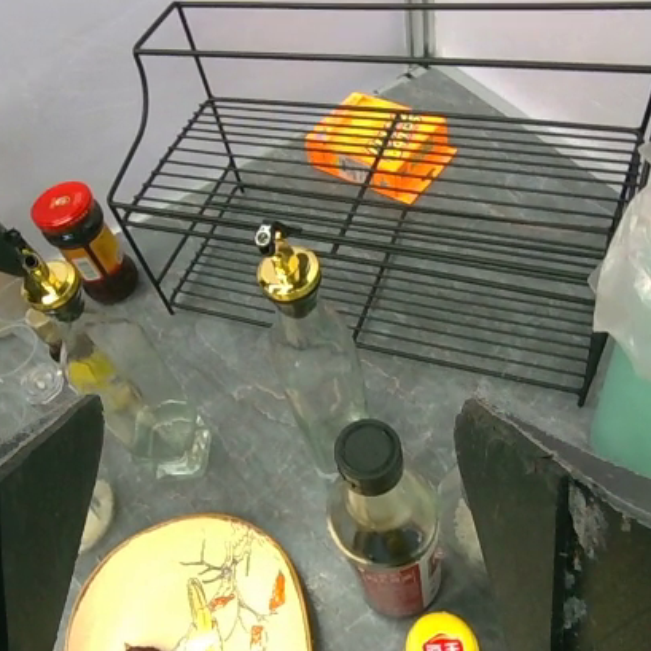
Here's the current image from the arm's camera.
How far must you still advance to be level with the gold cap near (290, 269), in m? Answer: 0.163 m from the fingertips.
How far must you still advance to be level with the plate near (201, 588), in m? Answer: 0.082 m from the fingertips.
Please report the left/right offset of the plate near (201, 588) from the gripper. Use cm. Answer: It comes to 6.5 cm to the left.
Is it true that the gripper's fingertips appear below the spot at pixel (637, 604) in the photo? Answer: No.
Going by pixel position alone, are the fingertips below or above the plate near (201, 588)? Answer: The fingertips appear above the plate near (201, 588) in the frame.
